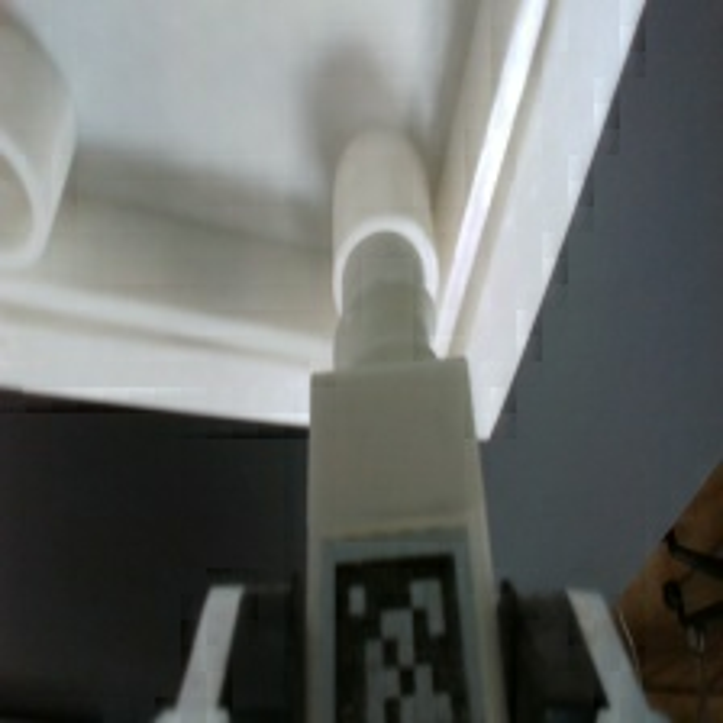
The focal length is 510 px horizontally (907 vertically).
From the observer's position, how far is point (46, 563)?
283 mm

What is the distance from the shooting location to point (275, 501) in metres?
0.264

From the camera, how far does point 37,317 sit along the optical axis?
163mm

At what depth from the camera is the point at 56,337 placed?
0.167 meters

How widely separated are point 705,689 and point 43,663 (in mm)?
2304

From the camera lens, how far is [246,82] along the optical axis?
0.517 ft

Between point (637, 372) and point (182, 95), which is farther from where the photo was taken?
point (637, 372)

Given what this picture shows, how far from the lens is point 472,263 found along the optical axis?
0.165 m

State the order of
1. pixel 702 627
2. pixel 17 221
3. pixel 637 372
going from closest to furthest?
1. pixel 17 221
2. pixel 637 372
3. pixel 702 627

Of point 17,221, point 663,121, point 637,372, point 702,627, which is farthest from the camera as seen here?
point 702,627

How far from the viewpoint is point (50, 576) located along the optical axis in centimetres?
28.9

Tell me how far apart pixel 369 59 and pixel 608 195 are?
0.092 meters

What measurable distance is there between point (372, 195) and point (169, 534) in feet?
0.589

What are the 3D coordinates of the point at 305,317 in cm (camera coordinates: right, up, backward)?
(-2.1, 0.7, -17.5)

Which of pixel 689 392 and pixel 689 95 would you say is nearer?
pixel 689 95

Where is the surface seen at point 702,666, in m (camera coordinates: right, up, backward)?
(1.237, -0.646, -1.880)

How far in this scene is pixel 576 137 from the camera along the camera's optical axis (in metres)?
0.139

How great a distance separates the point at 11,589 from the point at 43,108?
0.725 feet

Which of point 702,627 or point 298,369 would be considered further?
point 702,627

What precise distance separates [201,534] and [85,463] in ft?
0.198

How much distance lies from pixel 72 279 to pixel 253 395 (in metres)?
0.060

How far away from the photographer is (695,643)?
70.50 inches

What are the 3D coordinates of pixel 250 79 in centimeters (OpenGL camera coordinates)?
(-3.6, 4.8, -15.7)
